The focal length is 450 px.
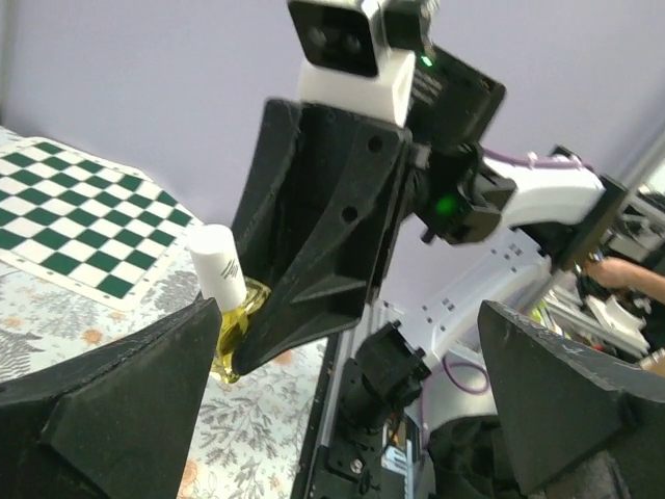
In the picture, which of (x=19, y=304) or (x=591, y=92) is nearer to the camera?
(x=19, y=304)

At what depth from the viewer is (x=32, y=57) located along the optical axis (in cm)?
78.5

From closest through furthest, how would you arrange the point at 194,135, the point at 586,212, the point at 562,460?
the point at 562,460 → the point at 586,212 → the point at 194,135

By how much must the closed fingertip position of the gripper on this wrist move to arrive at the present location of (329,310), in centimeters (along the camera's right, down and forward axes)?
(-0.5, 1.0, 7.5)

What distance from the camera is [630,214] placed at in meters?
0.874

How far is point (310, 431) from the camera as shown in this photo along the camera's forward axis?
0.559 m

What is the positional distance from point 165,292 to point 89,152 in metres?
0.384

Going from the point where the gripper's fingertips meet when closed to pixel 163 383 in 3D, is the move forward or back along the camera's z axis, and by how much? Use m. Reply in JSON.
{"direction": "back", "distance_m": 0.041}

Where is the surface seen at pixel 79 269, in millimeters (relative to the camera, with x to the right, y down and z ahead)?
(-339, 27, 611)

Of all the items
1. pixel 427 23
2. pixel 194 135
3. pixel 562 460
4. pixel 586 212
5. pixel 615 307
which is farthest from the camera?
pixel 615 307

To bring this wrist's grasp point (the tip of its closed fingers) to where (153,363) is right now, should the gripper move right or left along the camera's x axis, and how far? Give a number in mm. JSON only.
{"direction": "left", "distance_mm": 45}

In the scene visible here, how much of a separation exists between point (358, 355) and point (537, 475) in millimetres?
461

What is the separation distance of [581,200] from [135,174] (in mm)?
752

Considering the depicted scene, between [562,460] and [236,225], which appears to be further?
[236,225]

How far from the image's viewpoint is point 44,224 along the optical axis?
0.651m

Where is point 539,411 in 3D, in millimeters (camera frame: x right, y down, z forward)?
(47, 36, 97)

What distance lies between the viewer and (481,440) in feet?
1.935

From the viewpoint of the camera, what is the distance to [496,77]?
0.671 metres

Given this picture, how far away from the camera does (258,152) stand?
216 millimetres

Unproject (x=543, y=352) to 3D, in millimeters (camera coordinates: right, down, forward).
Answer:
(46, 23, 95)

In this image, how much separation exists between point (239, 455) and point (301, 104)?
0.415m

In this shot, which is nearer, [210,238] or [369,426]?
[210,238]

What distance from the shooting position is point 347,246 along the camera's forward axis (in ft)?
0.720

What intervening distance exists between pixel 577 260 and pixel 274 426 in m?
0.411

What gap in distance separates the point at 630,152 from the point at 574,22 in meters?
0.223

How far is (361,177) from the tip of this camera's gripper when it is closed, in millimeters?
71

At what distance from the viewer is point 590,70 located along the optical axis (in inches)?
25.53
